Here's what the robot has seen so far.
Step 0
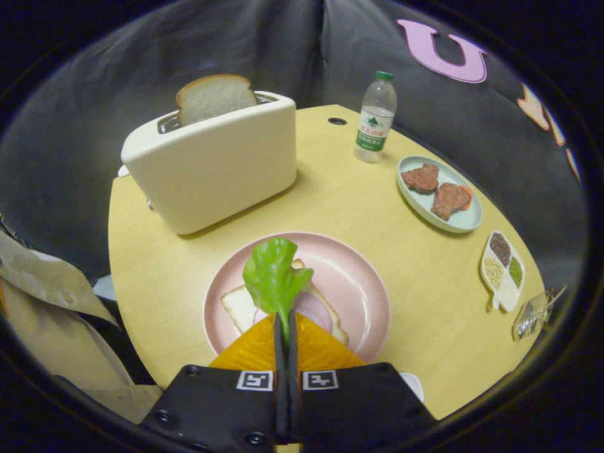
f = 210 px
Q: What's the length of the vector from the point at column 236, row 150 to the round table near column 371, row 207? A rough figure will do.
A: About 9 in.
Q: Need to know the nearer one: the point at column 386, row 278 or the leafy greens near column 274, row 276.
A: The leafy greens near column 274, row 276.
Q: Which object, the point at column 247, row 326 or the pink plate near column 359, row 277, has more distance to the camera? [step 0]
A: The pink plate near column 359, row 277.
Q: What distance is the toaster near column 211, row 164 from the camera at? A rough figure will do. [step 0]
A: About 8 in.
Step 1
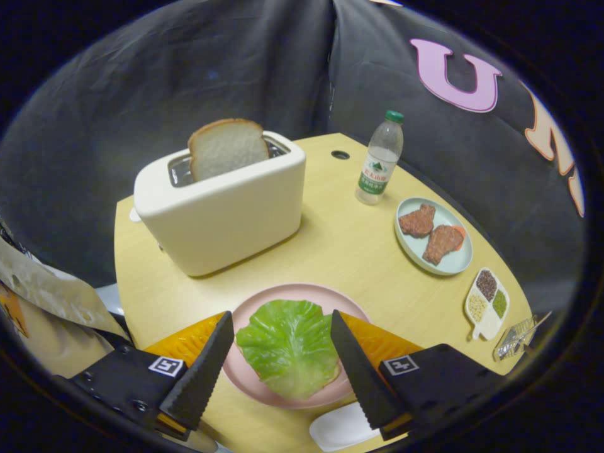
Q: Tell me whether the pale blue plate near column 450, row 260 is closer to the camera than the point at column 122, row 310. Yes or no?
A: No.
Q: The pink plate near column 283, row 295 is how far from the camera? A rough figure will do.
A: About 11 in.
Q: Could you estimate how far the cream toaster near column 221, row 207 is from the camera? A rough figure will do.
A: About 8 in.
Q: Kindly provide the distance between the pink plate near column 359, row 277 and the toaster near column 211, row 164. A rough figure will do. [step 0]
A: About 9 in.
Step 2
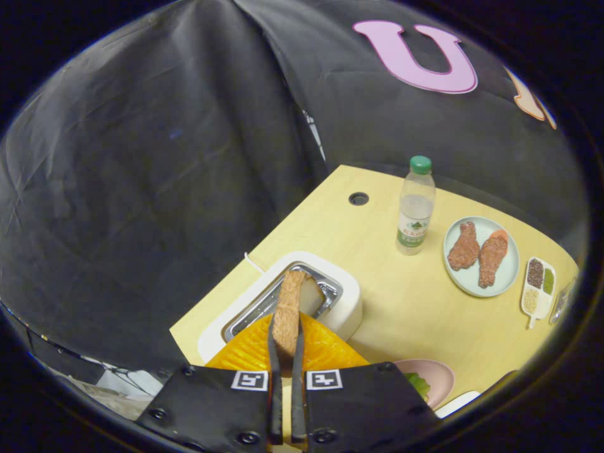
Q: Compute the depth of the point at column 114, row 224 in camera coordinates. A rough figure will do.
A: About 16 in.
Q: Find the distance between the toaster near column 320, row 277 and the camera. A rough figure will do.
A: About 9 in.
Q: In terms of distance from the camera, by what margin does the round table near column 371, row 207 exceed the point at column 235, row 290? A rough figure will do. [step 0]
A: About 5 in.
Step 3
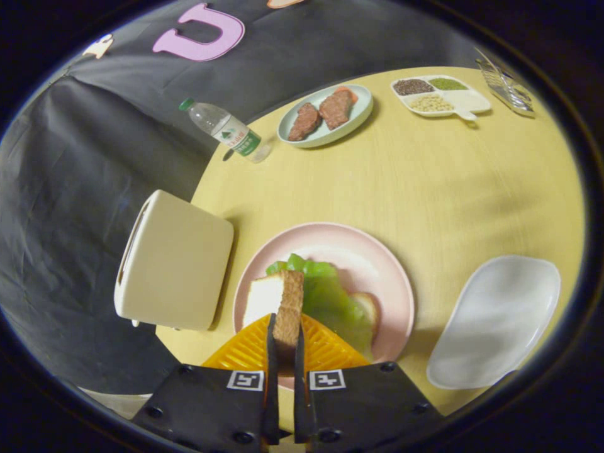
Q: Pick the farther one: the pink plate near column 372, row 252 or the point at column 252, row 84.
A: The point at column 252, row 84.
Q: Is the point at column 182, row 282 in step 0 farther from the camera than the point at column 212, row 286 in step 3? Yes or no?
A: No.
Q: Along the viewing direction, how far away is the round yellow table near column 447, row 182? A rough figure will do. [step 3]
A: About 7 in.
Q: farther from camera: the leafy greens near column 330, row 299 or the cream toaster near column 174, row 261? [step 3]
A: The cream toaster.
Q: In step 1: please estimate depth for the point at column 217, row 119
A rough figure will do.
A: About 22 in.
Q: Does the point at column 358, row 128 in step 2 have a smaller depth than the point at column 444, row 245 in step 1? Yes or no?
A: No.
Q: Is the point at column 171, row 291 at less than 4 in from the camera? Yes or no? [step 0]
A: No.
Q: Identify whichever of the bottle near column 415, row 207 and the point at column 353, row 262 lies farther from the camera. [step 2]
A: The point at column 353, row 262.
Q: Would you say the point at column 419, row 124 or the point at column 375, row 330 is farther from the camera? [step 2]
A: The point at column 419, row 124.
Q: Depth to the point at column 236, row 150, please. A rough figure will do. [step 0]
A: About 8 in.
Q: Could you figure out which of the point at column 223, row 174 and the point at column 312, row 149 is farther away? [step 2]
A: The point at column 312, row 149.
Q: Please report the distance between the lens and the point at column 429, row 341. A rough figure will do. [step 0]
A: About 8 in.
